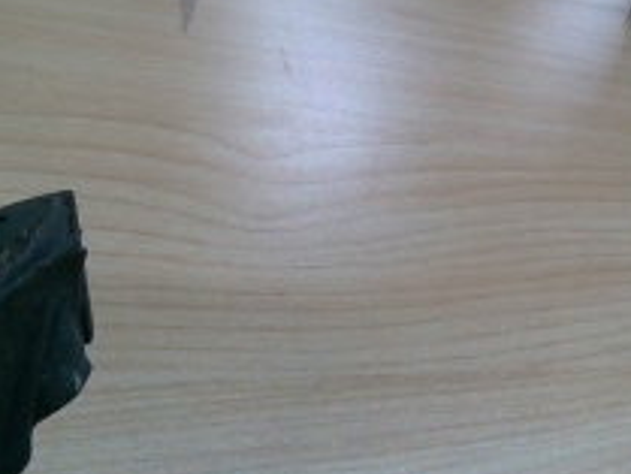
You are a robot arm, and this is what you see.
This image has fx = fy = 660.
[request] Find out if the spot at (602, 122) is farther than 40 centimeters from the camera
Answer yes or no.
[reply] No.
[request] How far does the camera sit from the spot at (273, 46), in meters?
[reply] 0.239
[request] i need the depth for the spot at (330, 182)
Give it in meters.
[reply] 0.193
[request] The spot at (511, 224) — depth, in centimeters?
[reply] 19.8
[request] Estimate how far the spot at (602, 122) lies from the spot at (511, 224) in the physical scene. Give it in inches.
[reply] 3.6
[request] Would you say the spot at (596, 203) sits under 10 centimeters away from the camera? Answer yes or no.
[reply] No.
